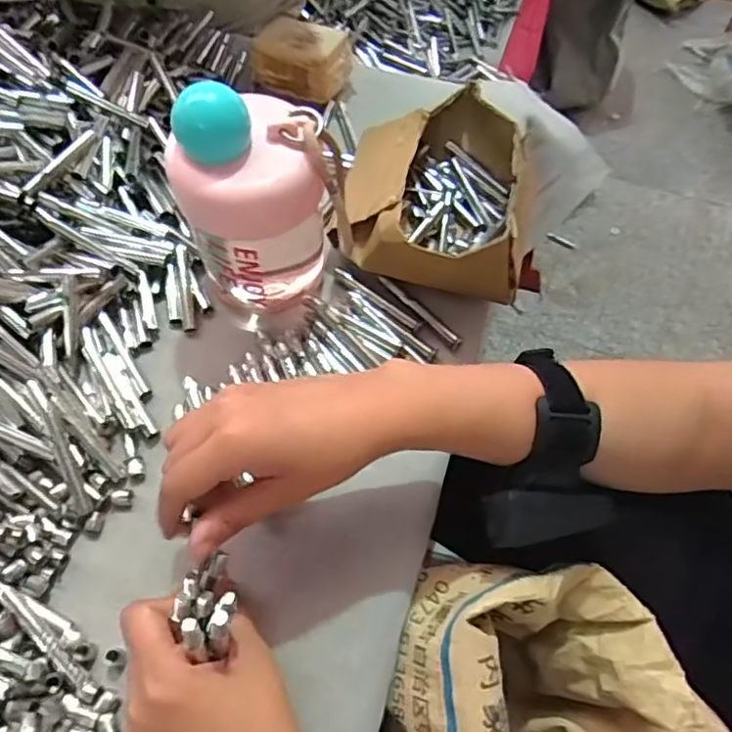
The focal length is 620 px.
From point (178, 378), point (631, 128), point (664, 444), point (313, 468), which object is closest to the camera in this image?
point (313, 468)

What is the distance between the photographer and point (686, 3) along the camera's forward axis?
2.054 metres

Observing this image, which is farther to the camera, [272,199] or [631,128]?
[631,128]

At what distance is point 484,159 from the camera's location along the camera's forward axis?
530 mm

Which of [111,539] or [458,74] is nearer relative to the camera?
[111,539]

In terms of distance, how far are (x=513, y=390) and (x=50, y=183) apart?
36.0cm

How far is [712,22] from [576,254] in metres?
1.303

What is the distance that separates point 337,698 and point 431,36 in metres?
0.921

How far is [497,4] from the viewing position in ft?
3.390

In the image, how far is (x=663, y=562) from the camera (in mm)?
393

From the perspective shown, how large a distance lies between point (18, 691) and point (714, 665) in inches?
15.85

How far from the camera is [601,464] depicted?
346 millimetres

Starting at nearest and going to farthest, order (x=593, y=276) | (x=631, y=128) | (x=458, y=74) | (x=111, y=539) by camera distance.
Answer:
(x=111, y=539) → (x=458, y=74) → (x=593, y=276) → (x=631, y=128)

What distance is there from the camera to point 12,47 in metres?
0.500

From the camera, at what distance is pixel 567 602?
39.2 centimetres

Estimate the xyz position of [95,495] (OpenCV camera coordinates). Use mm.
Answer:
(-166, 80, 381)

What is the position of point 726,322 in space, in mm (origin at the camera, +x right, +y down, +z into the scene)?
(752, -91, 1293)

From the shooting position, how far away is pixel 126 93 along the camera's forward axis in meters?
0.526

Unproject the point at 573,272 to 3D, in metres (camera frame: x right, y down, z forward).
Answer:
(0.459, -0.206, 1.370)

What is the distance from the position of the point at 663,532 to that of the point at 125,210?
436 mm

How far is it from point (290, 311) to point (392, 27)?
654 millimetres

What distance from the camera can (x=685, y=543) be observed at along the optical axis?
395 millimetres
